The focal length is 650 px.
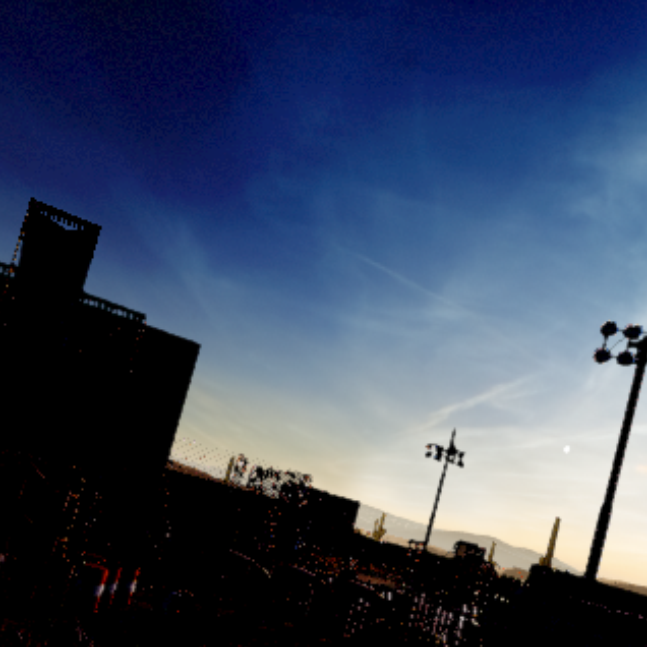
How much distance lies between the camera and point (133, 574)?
1344 cm

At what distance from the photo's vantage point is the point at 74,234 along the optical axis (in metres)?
37.6

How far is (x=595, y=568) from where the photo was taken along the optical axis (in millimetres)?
20082

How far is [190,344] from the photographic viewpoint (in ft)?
137

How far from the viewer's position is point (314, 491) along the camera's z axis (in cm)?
4949
